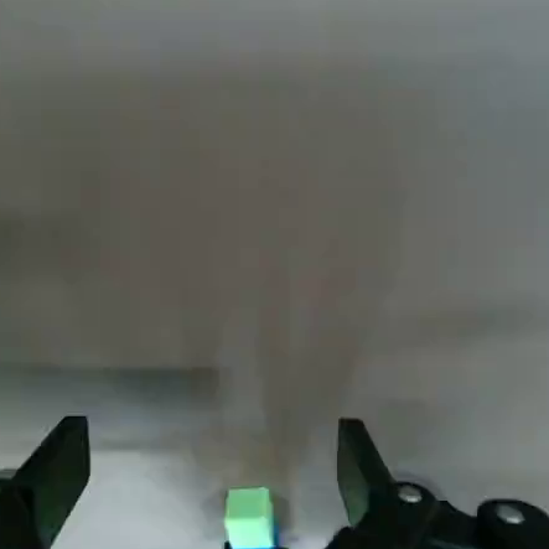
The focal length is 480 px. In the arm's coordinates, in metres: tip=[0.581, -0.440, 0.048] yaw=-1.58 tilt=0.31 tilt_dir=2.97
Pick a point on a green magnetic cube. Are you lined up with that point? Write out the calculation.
Green magnetic cube: at (248, 506)
Spot straight below the gripper: (222, 391)
Offset right in the picture ≈ 0.009 m
Offset up in the picture ≈ -0.054 m
Picture right, in the arm's axes = (cos(yaw), sin(yaw)) = (cos(-1.58), sin(-1.58)) = (-0.009, -1.000)
Picture up, in the arm's axes = (-sin(yaw), cos(yaw)) = (1.000, -0.009)
Move = offset right × picture right + offset up × picture up = 0.009 × (-0.009, -1.000) + (-0.054) × (1.000, -0.009) = (-0.054, -0.009) m
Target = tip + move = (0.581, -0.440) + (-0.054, -0.009) = (0.527, -0.449) m
Distance to move = √((-0.054)² + (-0.009)²) = 0.055 m
Lined up (within 0.02 m)? 0.055 ≥ 0.02, so no
